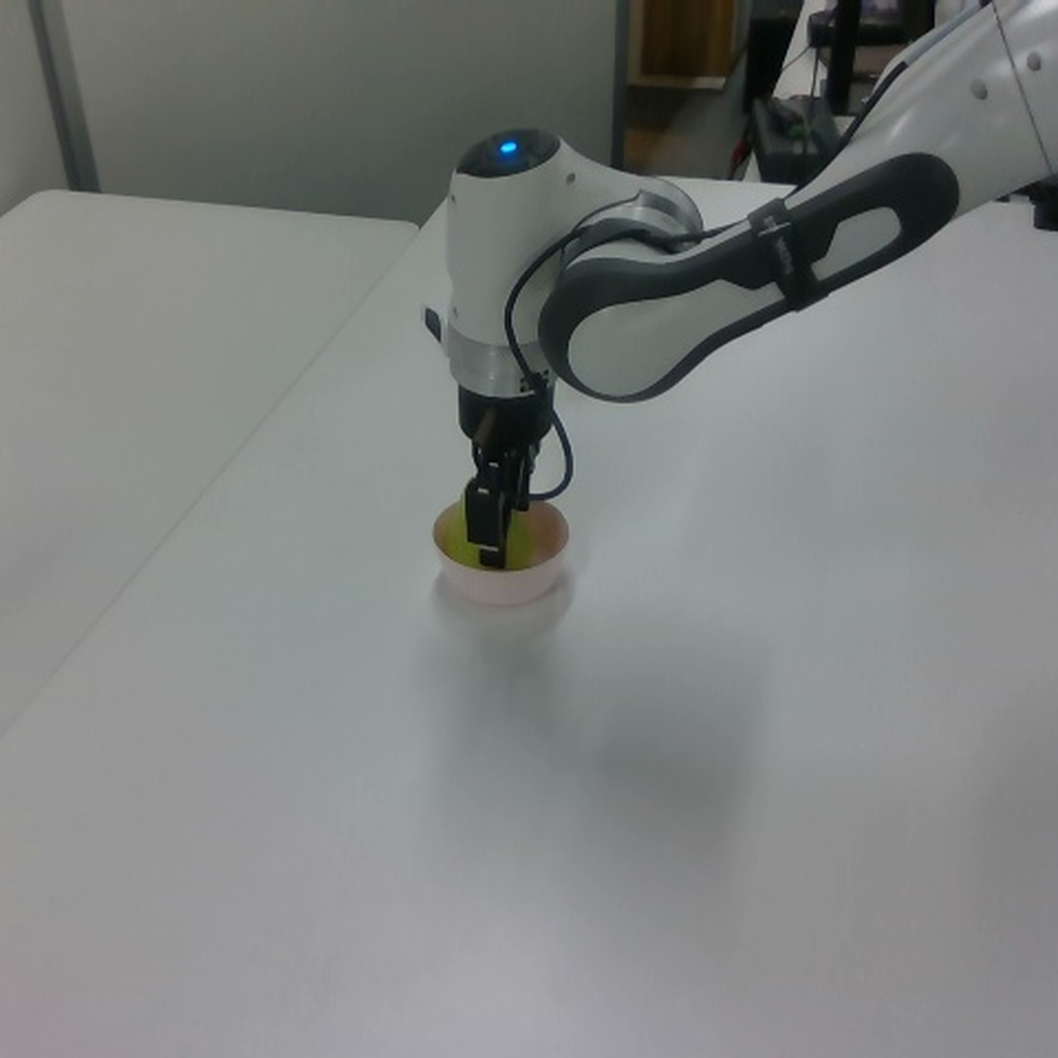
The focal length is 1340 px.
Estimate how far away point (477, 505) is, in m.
1.023
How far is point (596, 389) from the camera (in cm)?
85.7
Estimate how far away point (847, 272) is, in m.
0.799
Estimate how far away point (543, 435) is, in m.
1.026
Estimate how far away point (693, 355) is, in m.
0.839
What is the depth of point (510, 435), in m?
1.011
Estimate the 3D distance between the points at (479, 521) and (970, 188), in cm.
41.6
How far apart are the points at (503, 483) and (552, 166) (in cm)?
26.2
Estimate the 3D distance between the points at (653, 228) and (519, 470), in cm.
24.6
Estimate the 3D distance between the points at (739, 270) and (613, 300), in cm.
7.6
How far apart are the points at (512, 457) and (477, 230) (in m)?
0.211
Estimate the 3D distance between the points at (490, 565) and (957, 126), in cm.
47.9
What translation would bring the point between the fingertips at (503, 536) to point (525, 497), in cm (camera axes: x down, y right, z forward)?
-3.4, 2.0, 1.3
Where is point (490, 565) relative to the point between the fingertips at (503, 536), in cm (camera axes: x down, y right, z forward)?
2.3, -1.4, -4.2
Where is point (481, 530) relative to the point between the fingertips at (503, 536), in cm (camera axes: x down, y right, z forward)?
-0.6, -2.3, -7.2
